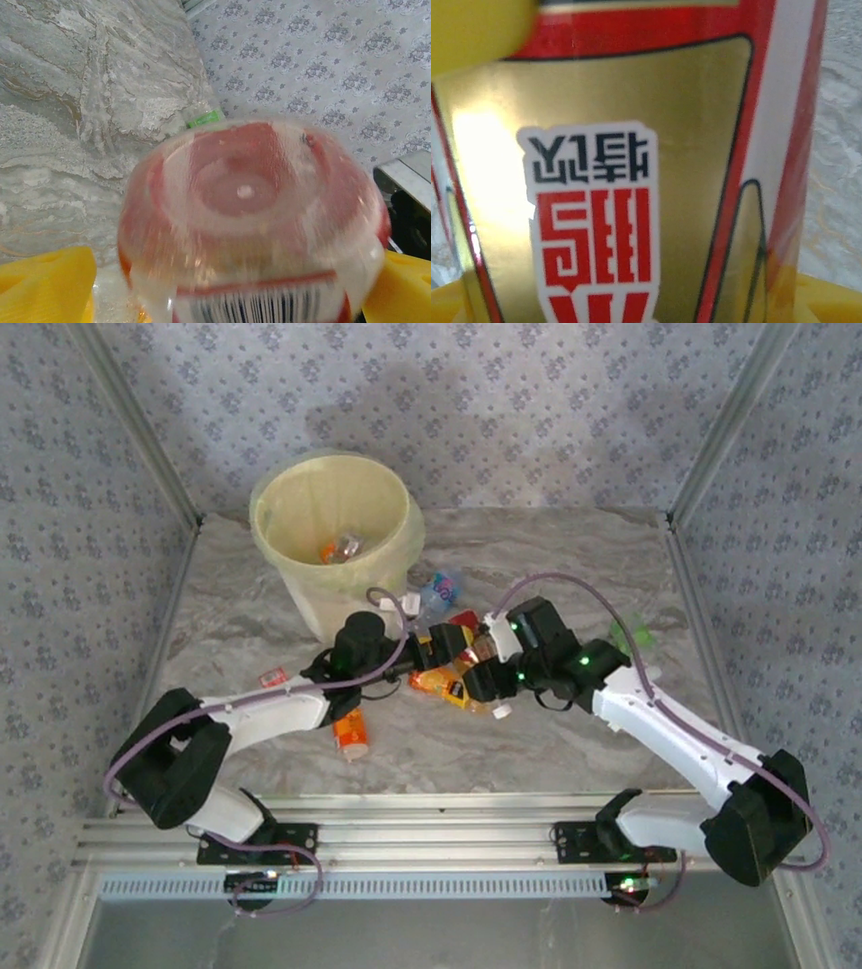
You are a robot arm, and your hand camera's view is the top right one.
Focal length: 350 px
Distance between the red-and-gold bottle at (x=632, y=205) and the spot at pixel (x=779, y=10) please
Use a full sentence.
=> The 3D distance between the red-and-gold bottle at (x=632, y=205) and the spot at pixel (x=779, y=10) comes to 35 mm.
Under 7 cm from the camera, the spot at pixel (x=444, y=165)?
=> yes
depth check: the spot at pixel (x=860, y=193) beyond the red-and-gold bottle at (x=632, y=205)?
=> yes
